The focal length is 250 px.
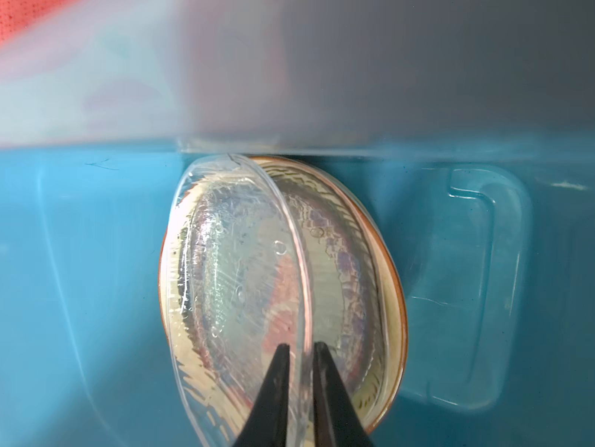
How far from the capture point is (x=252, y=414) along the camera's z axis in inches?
2.52

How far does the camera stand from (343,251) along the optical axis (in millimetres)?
147

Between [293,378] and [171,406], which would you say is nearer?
[293,378]

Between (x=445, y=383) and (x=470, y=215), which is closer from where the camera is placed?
(x=470, y=215)

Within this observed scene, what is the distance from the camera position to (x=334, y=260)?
0.501 feet

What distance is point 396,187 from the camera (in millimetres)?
184

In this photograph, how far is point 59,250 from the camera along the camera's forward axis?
18.7cm

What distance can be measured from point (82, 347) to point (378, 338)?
0.233 m

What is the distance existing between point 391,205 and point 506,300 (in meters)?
0.095

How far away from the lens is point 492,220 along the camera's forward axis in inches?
6.38

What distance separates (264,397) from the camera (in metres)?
0.069

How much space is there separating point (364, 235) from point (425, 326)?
117 mm

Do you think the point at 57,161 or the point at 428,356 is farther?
the point at 428,356

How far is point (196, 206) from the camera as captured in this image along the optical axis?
180mm

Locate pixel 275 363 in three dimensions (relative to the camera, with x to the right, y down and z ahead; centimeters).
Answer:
(-0.7, 4.2, 8.1)

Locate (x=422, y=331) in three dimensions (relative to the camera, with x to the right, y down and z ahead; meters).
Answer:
(0.099, 0.080, 0.201)
